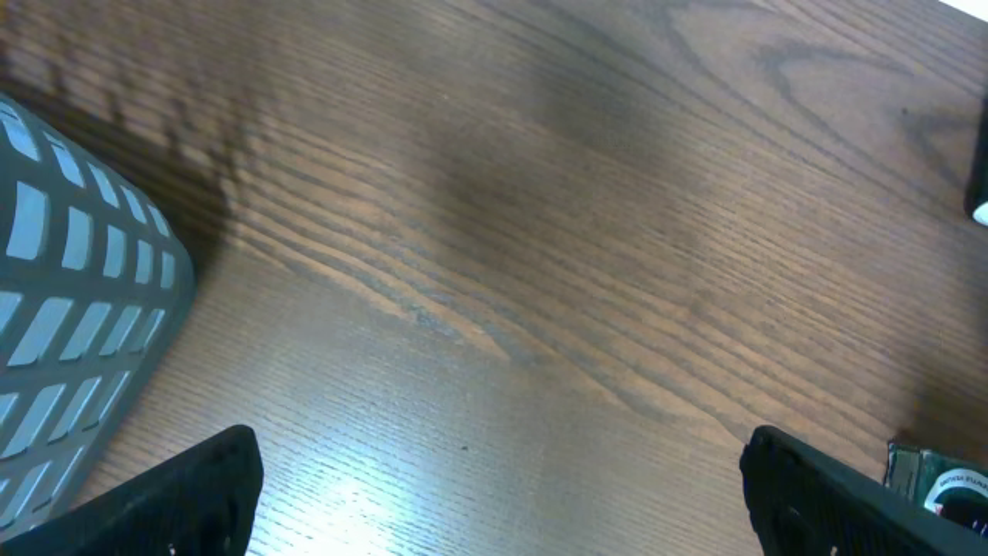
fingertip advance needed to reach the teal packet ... 5.1 inches
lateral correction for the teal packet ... right: 9.7 inches
